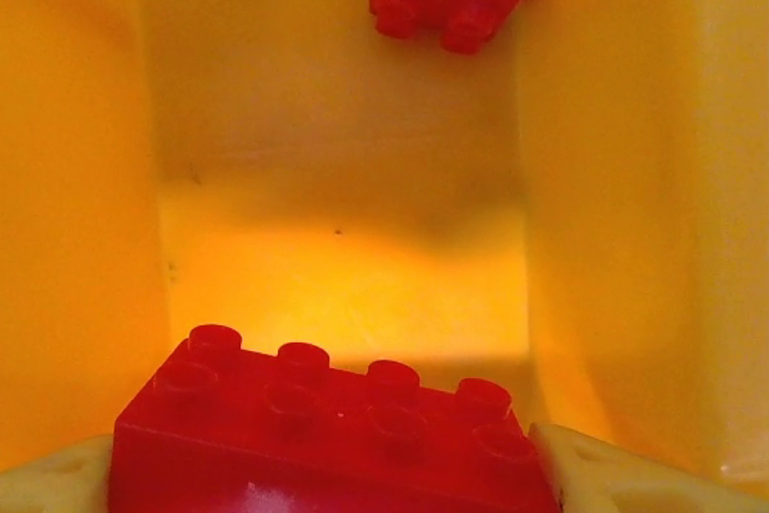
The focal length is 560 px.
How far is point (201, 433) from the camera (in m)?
0.079
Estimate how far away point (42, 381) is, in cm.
10.2
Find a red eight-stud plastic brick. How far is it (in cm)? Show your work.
Pixel: (374, 480)
Endpoints: (118, 421), (558, 512)
Apparent size = sqrt((558 - 118)**2 + (512 - 421)**2) = 449 px
True size ~ 6.1 cm
Depth = focal length * true size / apparent size = 560 * 6.1 / 449 = 7.6 cm
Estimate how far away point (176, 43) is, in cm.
15.0
